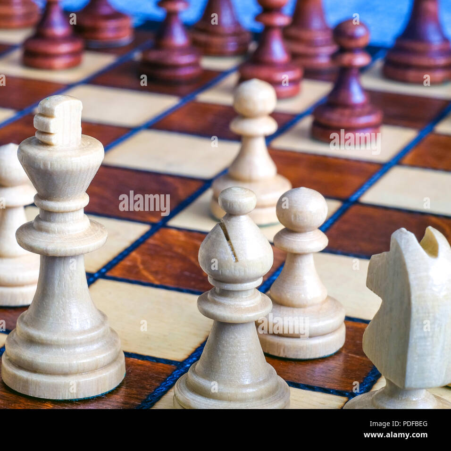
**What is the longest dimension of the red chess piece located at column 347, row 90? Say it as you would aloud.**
four centimetres

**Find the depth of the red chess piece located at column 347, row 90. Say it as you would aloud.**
forty-nine centimetres

